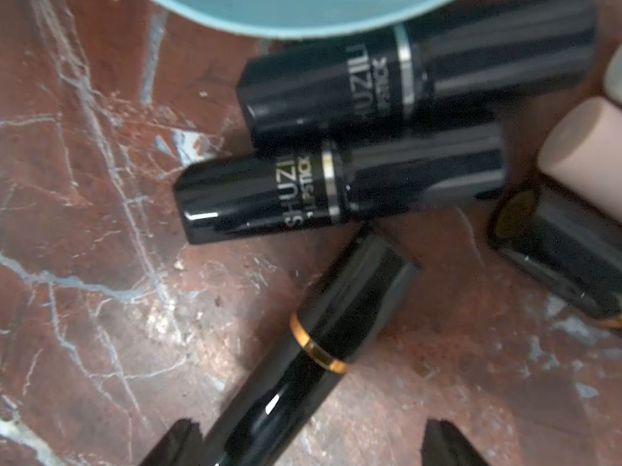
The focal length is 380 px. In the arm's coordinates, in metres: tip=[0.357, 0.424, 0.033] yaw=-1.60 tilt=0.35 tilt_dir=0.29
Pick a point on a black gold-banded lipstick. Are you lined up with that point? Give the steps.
Black gold-banded lipstick: pixel (308, 358)
Where the gripper would land: (314, 424)
Offset right in the picture ≈ -0.002 m
Offset up in the picture ≈ 0.018 m
Picture right, in the arm's axes = (cos(yaw), sin(yaw)) = (cos(-1.60), sin(-1.60)) = (-0.029, -1.000)
Picture up, in the arm's axes = (-sin(yaw), cos(yaw)) = (1.000, -0.029)
Move = offset right × picture right + offset up × picture up = -0.002 × (-0.029, -1.000) + 0.018 × (1.000, -0.029) = (0.018, 0.001) m
Goal = tip + move = (0.357, 0.424) + (0.018, 0.001) = (0.375, 0.425) m
Length of the move = √(0.018² + 0.001²) = 0.018 m
Lined up (within 0.02 m)? 0.018 < 0.02, so yes
